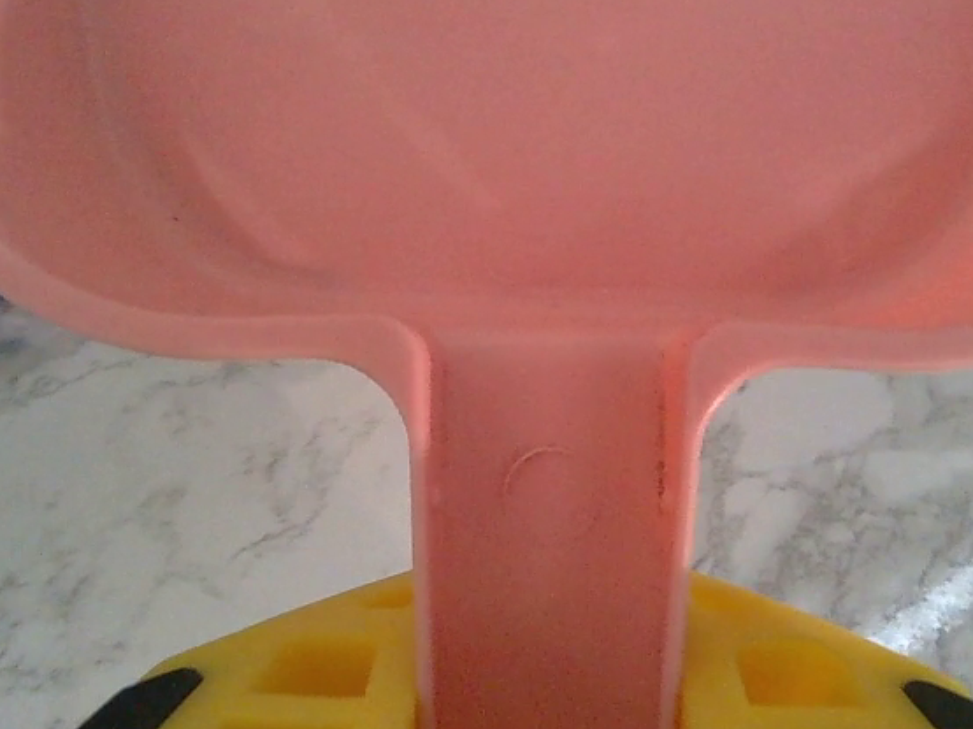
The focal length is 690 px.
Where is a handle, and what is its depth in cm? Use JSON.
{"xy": [554, 473], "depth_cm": 5.9}
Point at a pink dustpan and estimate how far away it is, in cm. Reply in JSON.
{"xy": [557, 201], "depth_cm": 9.4}
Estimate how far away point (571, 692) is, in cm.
6.5
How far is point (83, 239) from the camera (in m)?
0.07
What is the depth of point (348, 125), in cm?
9.2
